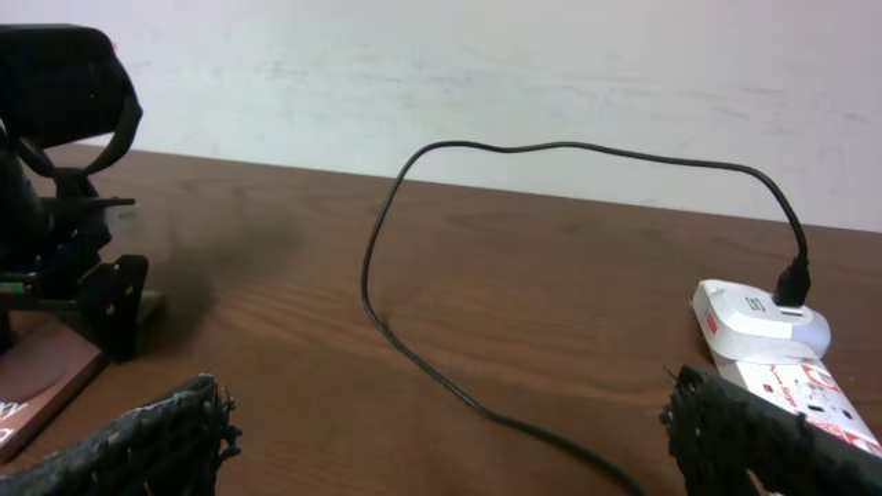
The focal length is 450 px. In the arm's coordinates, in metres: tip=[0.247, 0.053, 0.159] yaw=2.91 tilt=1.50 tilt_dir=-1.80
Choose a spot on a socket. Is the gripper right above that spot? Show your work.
Socket: at (765, 331)
Where the gripper would land: below the picture
Offset right in the picture ~ 0.214 m
Offset up in the picture ~ 0.165 m
Picture right, in the arm's axes = (cos(yaw), sin(yaw)) = (cos(2.91), sin(2.91)) = (-0.973, 0.230)
Picture up, in the arm's axes = (-sin(yaw), cos(yaw)) = (-0.230, -0.973)
Move = offset right * picture right + offset up * picture up = 0.214 * (-0.973, 0.230) + 0.165 * (-0.230, -0.973) = (-0.246, -0.111) m
Target = tip + move = (0.247, 0.053) + (-0.246, -0.111) = (0.001, -0.058) m
Distance to move = sqrt((-0.246)**2 + (-0.111)**2) = 0.270 m
Lined up (within 0.02 m)? 0.270 >= 0.02, so no
